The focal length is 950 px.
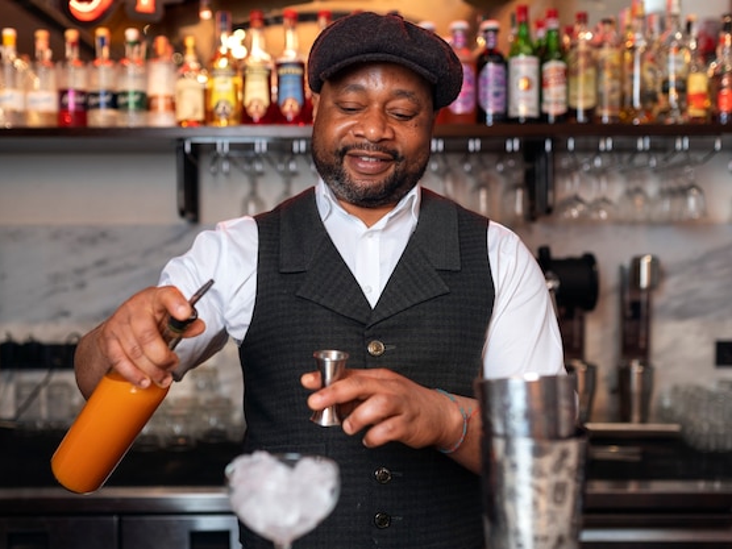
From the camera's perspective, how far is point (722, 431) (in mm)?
2651

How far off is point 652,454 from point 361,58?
1.59 metres

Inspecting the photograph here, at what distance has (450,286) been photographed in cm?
162

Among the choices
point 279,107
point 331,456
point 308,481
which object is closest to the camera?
point 308,481

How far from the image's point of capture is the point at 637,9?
9.01ft

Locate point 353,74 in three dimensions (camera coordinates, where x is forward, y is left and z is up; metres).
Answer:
(1.58, 0.02, 0.33)

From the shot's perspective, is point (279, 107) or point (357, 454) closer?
point (357, 454)

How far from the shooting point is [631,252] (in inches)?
118

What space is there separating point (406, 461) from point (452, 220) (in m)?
0.43

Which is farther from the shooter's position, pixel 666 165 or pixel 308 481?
pixel 666 165

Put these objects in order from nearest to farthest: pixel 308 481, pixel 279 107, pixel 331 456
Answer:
1. pixel 308 481
2. pixel 331 456
3. pixel 279 107

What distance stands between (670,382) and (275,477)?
242 cm

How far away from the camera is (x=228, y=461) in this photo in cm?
252

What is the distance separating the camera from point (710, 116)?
270 centimetres

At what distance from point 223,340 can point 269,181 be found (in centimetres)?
133

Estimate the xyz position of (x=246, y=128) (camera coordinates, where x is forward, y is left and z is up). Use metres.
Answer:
(2.54, 0.32, 0.39)

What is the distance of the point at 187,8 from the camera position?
9.56ft

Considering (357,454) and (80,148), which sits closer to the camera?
(357,454)

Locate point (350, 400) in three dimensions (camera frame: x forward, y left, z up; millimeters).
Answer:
(1062, 17, -141)

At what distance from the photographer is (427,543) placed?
1550mm

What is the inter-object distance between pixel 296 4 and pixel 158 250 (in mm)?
876

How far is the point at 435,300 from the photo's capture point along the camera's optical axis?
1.60 meters

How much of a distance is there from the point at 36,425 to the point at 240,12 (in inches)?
54.9
